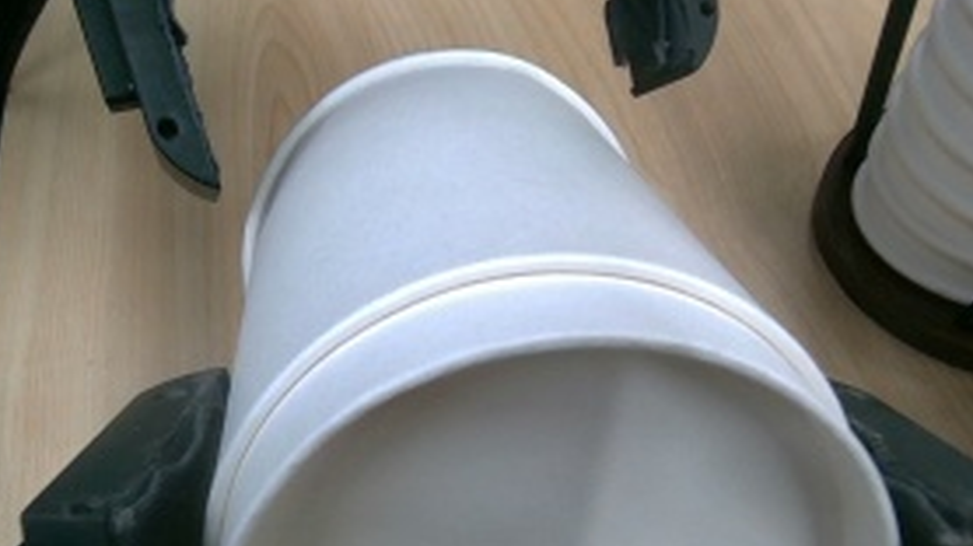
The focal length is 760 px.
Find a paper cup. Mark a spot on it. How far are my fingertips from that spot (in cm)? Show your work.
Where the fingertips would meet: pixel (492, 421), depth: about 11.2 cm
Paper cup: pixel (554, 537), depth: about 7.3 cm
Ahead = object depth - fingertip depth = 7.3 - 11.2 = -3.9 cm
Right of the fingertips: about 0.3 cm
Down from the fingertips: about 0.9 cm
Total distance = sqrt(ahead^2 + right^2 + down^2) = sqrt((-3.9)^2 + 0.3^2 + 0.9^2) = 4.0 cm
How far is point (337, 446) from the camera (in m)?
0.067
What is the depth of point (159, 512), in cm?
7.1
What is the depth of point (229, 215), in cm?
28.5
